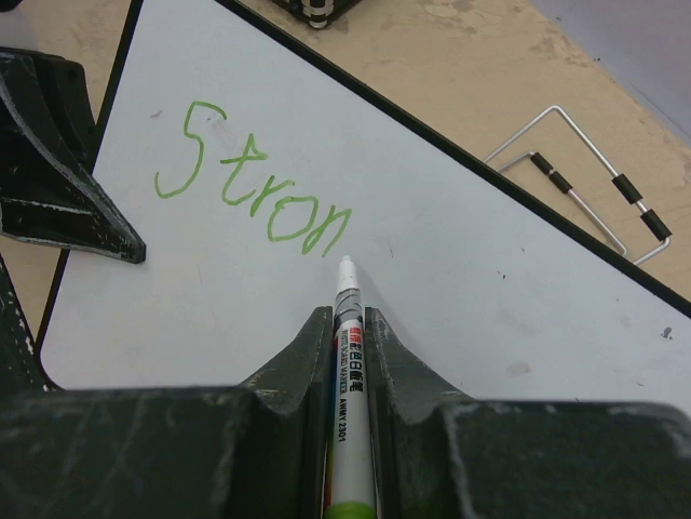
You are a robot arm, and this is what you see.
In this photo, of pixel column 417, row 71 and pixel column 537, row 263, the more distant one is pixel column 417, row 71.
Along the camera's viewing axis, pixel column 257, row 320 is 237 millimetres out.
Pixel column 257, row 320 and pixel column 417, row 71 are 408 millimetres apart.
